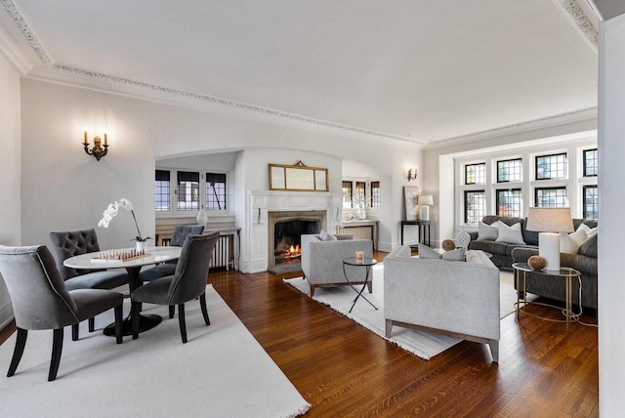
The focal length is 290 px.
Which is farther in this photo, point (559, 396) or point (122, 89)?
point (122, 89)

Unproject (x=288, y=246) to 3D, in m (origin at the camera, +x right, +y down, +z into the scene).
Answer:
(-0.51, 0.79, 6.13)

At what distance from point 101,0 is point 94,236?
2491 mm

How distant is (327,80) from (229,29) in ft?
4.69

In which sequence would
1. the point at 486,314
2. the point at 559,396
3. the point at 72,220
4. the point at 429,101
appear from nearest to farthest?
the point at 559,396 → the point at 486,314 → the point at 72,220 → the point at 429,101

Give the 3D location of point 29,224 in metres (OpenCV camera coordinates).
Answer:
(-3.30, 0.18, 3.39)

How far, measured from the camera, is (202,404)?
71.2 inches

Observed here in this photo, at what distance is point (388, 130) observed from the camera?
6164 mm

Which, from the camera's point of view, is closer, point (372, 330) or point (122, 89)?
point (372, 330)

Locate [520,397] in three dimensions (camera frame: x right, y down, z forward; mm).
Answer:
(1345, 1219, 1872)

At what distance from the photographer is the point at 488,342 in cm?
229

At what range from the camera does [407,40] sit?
9.09 ft

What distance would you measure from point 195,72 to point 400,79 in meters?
2.53

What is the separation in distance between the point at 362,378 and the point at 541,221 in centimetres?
252

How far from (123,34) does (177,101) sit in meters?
1.55

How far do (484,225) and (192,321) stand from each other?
559 centimetres

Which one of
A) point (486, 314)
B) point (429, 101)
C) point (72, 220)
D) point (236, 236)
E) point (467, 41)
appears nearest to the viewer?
point (486, 314)

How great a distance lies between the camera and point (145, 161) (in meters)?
4.09

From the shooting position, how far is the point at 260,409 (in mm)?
1764

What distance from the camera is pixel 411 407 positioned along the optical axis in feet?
5.90

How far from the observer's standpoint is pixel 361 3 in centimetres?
227

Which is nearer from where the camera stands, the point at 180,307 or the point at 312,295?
the point at 180,307

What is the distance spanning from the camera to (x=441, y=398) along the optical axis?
187 cm
